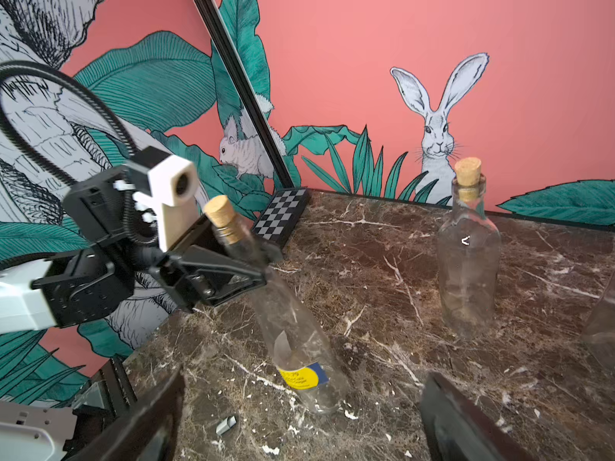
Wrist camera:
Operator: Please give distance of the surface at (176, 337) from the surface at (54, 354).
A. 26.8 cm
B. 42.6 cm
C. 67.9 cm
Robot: A. 26.8 cm
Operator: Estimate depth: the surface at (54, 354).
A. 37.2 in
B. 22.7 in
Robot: B. 22.7 in
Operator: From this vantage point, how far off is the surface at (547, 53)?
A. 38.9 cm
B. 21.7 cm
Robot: A. 38.9 cm
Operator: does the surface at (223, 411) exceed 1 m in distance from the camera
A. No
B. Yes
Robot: A. No
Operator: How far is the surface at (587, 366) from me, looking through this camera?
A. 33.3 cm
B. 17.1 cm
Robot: A. 33.3 cm
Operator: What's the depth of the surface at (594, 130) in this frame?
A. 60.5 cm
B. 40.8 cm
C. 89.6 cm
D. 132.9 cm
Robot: B. 40.8 cm
